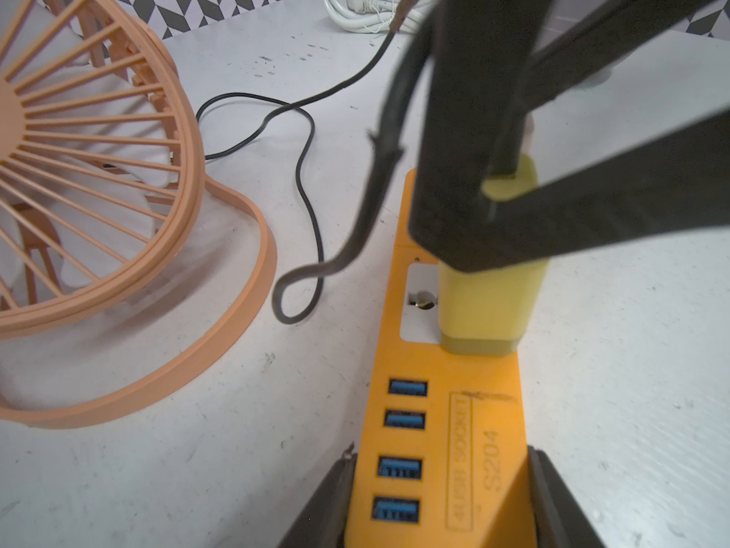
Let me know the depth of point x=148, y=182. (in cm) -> 16.3 cm.
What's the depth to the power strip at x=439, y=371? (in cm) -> 9.3 cm.
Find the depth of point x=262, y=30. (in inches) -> 17.7 in.
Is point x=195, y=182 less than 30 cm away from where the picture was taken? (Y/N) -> Y.
